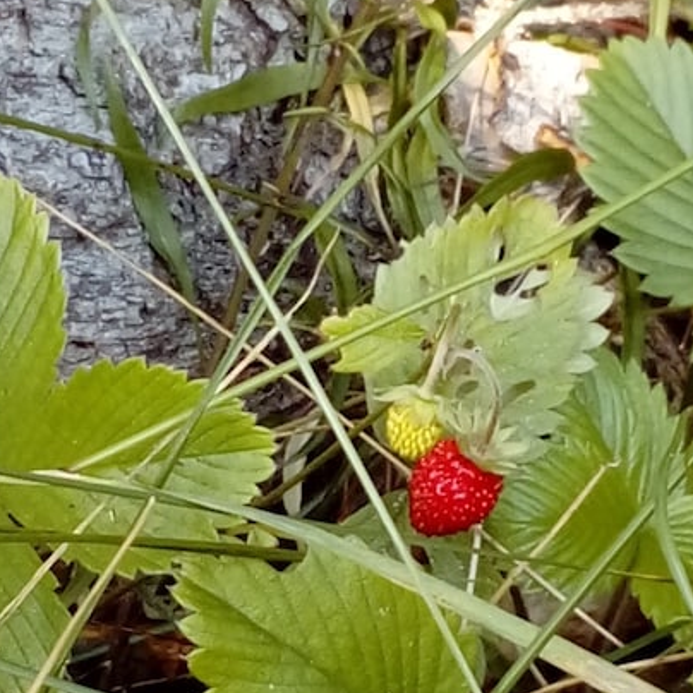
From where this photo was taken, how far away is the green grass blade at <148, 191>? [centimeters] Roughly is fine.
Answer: 31 centimeters.
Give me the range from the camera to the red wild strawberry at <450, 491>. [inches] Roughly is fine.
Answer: 10 inches.
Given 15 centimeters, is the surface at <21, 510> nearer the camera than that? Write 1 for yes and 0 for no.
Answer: 0
